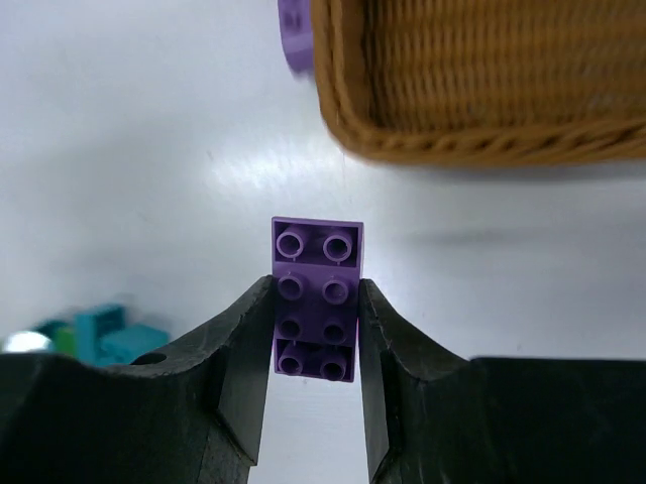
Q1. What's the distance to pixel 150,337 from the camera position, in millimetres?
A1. 304 mm

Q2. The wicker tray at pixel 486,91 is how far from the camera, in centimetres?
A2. 22.5 cm

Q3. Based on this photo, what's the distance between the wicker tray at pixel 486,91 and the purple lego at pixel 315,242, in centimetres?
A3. 15.3 cm

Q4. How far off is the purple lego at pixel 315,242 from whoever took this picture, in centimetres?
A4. 14.0 cm

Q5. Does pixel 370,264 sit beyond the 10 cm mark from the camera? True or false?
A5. True

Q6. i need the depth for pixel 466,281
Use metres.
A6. 0.247 m

